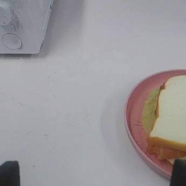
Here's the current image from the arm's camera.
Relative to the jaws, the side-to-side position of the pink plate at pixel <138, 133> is 7 cm to the right.
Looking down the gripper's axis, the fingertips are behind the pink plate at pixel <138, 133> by 27 cm.
